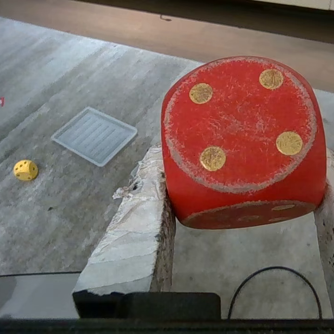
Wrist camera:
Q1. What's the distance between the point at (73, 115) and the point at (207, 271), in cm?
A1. ~79.2 cm

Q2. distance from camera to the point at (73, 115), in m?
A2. ~1.192 m

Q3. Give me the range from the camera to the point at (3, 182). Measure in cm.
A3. ~105.3 cm

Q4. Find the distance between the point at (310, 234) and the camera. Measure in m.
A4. ~0.692 m

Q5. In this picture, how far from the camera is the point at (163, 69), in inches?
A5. ~49.6 in

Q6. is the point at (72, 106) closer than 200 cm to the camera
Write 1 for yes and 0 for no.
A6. 1

